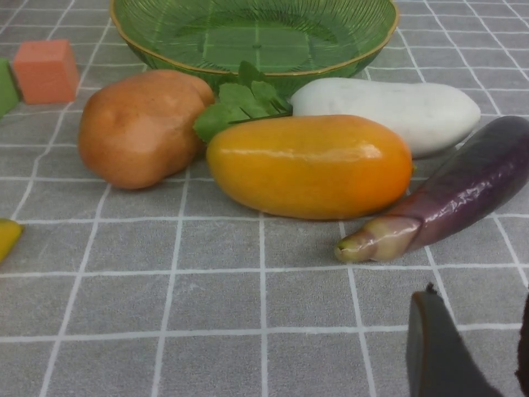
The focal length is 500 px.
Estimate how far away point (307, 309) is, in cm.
25.5
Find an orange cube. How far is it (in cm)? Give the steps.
Pixel: (43, 64)
Edges: (43, 40), (47, 103)
Size in pixels = sqrt((47 - 43)^2 + (103 - 40)^2) = 63 px
Real size ≈ 4.8 cm
Depth = focal length * real size / size in pixels = 500 * 4.8 / 63 = 38.1 cm
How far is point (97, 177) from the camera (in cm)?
32.3
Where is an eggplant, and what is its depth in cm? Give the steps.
Pixel: (487, 171)
Edges: (426, 180), (464, 227)
Size in pixels = sqrt((464 - 426)^2 + (227 - 180)^2) = 60 px
Real size ≈ 3.4 cm
Depth = focal length * real size / size in pixels = 500 * 3.4 / 60 = 28.3 cm
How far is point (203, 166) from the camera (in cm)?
33.6
